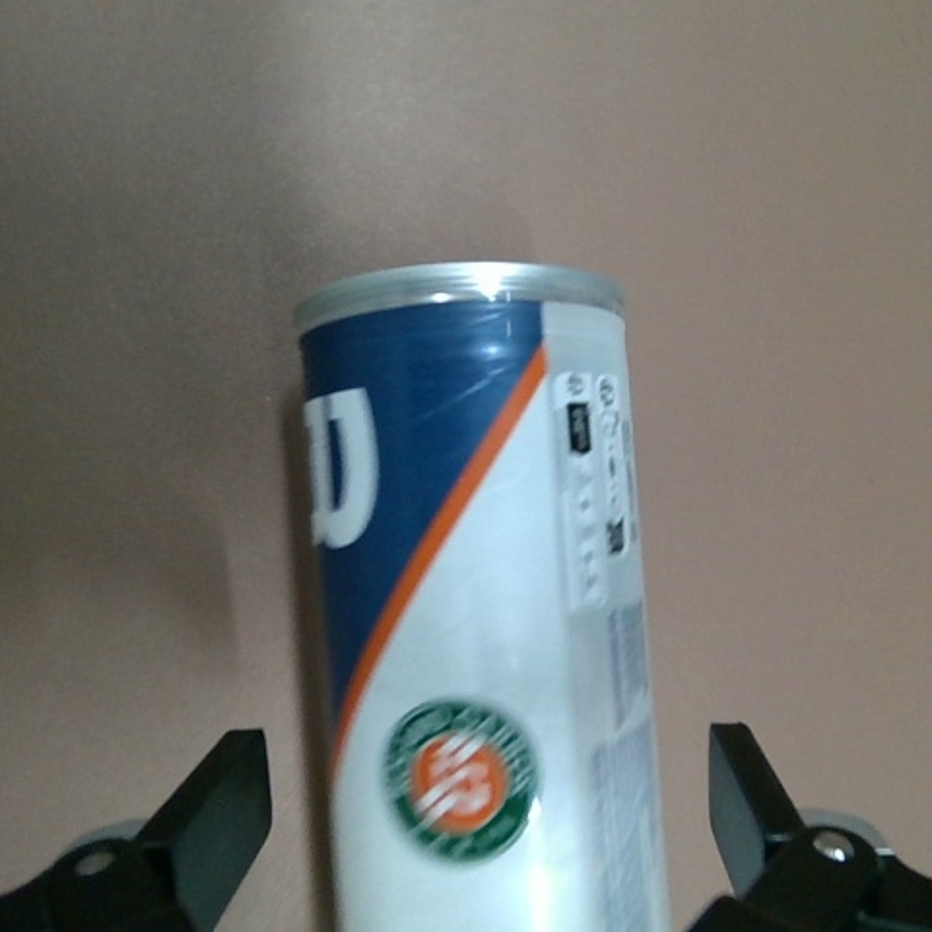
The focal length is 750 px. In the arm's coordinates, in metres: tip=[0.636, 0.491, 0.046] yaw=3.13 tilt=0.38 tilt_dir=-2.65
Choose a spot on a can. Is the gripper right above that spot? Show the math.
Can: at (494, 797)
Spot straight below the gripper: (491, 742)
Error right in the picture ≈ -0.005 m
Error up in the picture ≈ -0.005 m
Picture right, in the arm's axes = (cos(yaw), sin(yaw)) = (cos(3.13), sin(3.13)) = (-1.000, 0.012)
Picture up, in the arm's axes = (-sin(yaw), cos(yaw)) = (-0.012, -1.000)
Move = error right × picture right + error up × picture up = -0.005 × (-1.000, 0.012) + (-0.005) × (-0.012, -1.000) = (0.005, 0.005) m
Target = tip + move = (0.636, 0.491) + (0.005, 0.005) = (0.641, 0.496) m
Length of the move = √(0.005² + 0.005²) = 0.007 m
Lined up (within 0.02 m)? 0.007 < 0.02, so yes
